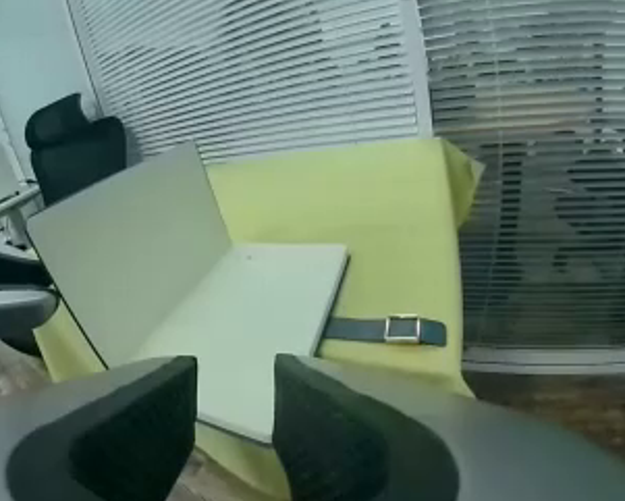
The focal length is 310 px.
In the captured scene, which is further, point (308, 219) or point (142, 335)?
point (308, 219)

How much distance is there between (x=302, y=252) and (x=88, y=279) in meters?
0.20

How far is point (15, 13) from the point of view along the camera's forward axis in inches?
29.56

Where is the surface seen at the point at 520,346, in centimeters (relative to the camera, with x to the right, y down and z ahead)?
(66.5, 31.4, 95.2)

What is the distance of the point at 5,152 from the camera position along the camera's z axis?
91.3 centimetres

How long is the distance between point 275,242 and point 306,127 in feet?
1.56

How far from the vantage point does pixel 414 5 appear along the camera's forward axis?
0.53m

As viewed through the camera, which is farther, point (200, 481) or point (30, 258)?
point (200, 481)

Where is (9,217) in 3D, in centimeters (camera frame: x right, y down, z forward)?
(-135.2, -10.2, 100.2)

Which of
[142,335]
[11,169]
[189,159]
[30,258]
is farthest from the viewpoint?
[11,169]

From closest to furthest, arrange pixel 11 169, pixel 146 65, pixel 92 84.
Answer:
pixel 146 65, pixel 92 84, pixel 11 169

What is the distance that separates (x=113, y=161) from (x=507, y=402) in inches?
60.41

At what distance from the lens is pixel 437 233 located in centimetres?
34.0

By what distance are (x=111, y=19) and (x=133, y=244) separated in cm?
100.2

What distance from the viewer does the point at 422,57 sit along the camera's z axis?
58.5 centimetres

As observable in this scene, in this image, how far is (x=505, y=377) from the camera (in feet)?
3.20

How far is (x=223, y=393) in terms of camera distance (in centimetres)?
19.7

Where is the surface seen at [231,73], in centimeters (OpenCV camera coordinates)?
(-20.1, -46.6, 72.3)

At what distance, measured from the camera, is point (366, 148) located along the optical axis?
687 millimetres

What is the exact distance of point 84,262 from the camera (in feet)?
0.63

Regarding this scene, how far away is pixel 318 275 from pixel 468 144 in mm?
584

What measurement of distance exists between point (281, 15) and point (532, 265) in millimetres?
896
